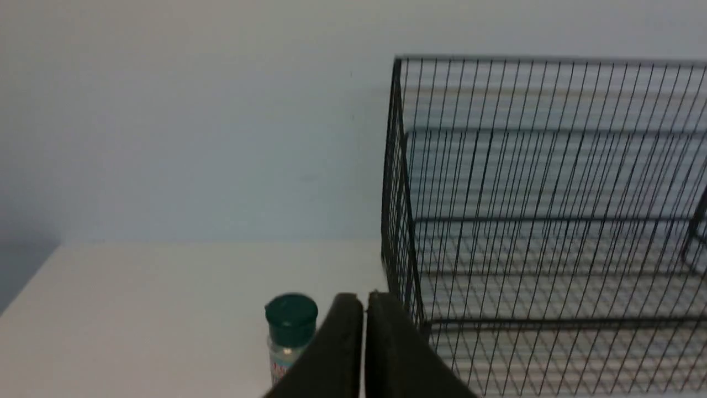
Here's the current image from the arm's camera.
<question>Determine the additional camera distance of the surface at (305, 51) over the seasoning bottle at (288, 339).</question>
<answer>16 cm.</answer>
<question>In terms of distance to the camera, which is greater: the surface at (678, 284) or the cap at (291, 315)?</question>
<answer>The surface at (678, 284).</answer>
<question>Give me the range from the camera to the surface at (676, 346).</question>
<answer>45 cm.</answer>
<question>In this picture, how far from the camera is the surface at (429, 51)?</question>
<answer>50 cm.</answer>
